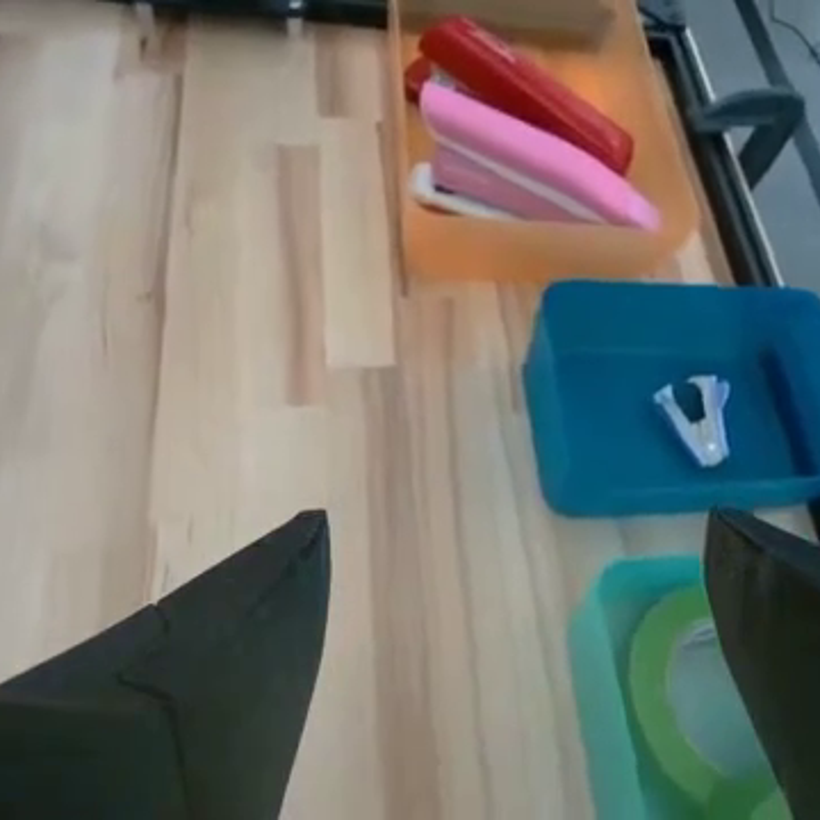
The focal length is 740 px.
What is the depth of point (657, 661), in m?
0.365
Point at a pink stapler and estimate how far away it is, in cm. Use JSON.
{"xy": [504, 162], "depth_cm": 45.9}
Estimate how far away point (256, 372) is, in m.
0.428
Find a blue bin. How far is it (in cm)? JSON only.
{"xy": [627, 333], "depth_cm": 46.2}
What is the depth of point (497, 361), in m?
0.465
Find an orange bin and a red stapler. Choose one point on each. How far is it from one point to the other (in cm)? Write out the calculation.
Orange bin: at (454, 247), depth ≈ 45.2 cm
Red stapler: at (499, 78), depth ≈ 50.1 cm
Gap in the image plane ≈ 13.0 cm
Depth gap = 50.1 − 45.2 = 4.9 cm
Straight-line distance = √(gap in the image plane² + depth gap²) = √(13.0² + 4.9²) = 13.9 cm
